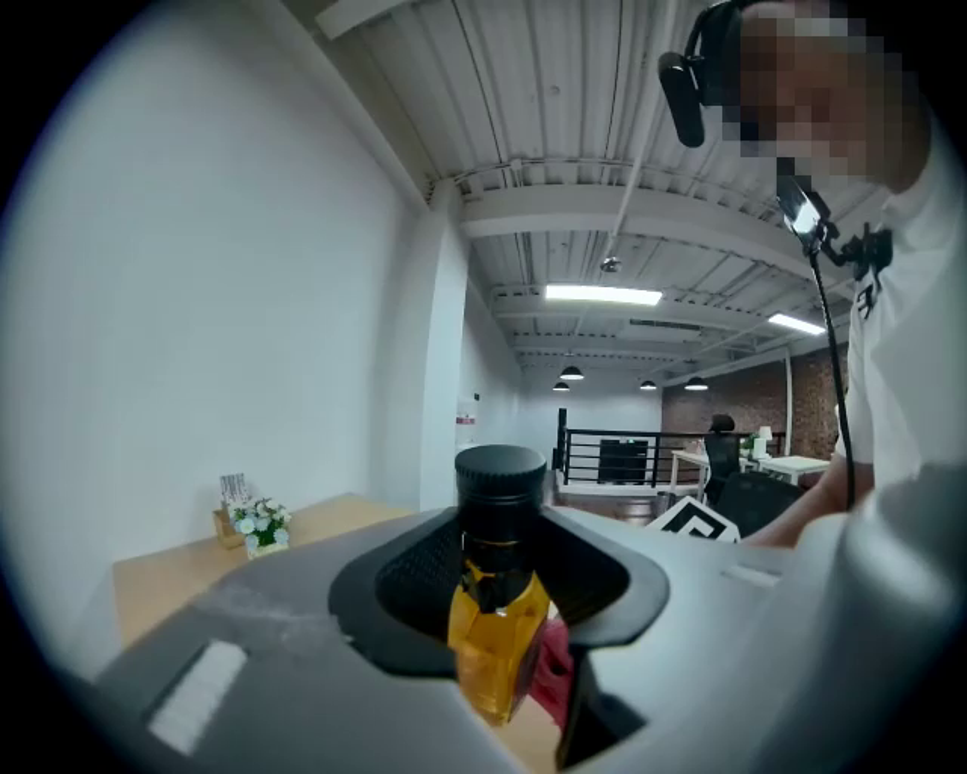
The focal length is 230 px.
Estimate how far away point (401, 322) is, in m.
1.305
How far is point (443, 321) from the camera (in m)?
1.420
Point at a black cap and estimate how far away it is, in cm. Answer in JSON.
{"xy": [499, 479], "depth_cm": 8.5}
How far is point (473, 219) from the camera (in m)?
1.512
